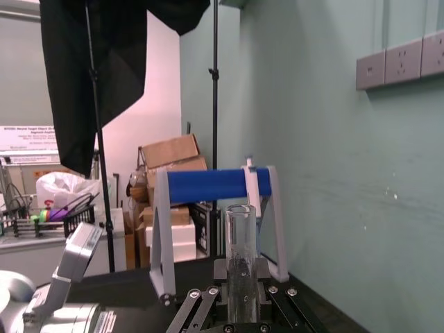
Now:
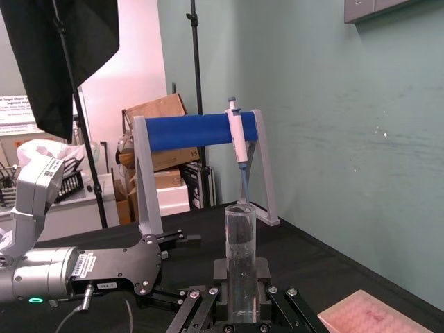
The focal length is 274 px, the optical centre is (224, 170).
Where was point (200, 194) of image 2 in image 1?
[207, 234]
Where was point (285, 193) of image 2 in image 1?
[293, 243]
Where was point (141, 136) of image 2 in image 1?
[162, 188]
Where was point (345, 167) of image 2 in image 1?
[355, 224]
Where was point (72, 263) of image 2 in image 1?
[94, 321]
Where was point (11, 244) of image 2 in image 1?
[44, 303]
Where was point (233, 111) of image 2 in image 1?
[250, 168]
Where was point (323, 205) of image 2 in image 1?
[332, 259]
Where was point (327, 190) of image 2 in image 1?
[336, 244]
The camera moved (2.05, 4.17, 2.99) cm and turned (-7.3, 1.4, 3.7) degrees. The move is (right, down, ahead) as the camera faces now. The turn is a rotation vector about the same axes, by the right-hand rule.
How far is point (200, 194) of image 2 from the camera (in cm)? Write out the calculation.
Match in image 1: (207, 234)
Lens distortion: small
Corrected for the turn = (207, 234) rotated by (7.3, -1.4, -3.7) degrees = (204, 199)
Shift in y = 199 − 194 = 5 px, too small to triangulate
Depth ≈ 172.9 cm
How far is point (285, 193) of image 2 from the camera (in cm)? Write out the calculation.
Match in image 1: (293, 243)
Lens distortion: small
Corrected for the turn = (293, 243) rotated by (7.3, -1.4, -3.7) degrees = (288, 202)
Shift in y = 202 − 193 = 9 px, too small to triangulate
Depth ≈ 114.8 cm
